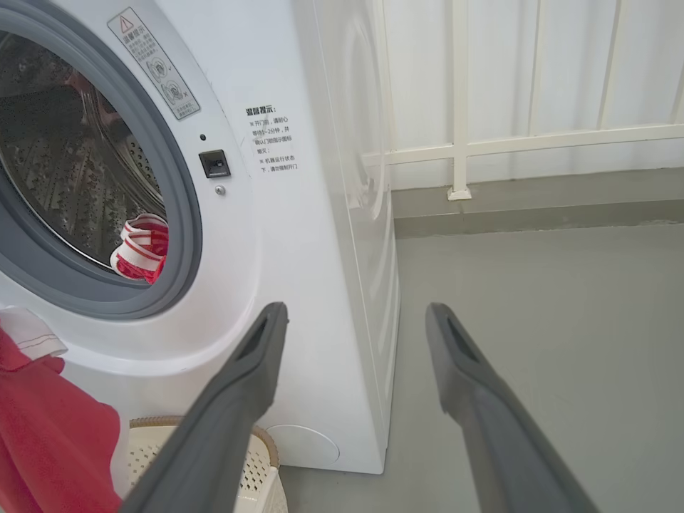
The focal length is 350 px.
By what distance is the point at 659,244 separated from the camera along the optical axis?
893 mm

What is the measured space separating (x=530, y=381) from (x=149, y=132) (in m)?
0.667

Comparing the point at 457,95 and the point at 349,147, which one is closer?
the point at 349,147

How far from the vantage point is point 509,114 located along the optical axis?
1125 millimetres

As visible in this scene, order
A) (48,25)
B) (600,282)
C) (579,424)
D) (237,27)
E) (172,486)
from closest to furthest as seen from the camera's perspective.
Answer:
1. (172,486)
2. (237,27)
3. (48,25)
4. (579,424)
5. (600,282)

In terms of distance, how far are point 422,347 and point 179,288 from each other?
1.645 ft

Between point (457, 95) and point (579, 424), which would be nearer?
point (579, 424)

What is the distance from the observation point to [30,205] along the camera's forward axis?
485 millimetres

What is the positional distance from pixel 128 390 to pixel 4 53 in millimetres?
437

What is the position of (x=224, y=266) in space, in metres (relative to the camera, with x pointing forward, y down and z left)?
(0.358, 0.011, 0.121)

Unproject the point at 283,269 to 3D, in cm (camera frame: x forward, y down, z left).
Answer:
(32.3, 1.2, 5.5)

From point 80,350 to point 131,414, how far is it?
0.401 ft

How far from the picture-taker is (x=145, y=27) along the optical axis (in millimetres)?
262

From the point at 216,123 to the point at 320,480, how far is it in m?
0.500

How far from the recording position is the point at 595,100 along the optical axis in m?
1.057

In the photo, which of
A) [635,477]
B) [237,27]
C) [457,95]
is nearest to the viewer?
[237,27]

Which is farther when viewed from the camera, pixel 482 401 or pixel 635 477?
pixel 635 477

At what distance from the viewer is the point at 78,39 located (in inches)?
10.80

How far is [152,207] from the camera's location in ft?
2.569

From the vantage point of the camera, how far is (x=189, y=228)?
0.341m

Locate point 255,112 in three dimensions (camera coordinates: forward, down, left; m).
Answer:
(0.259, -0.103, 0.063)

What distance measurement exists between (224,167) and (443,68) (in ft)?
3.304

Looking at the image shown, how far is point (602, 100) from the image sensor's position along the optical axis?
3.439ft
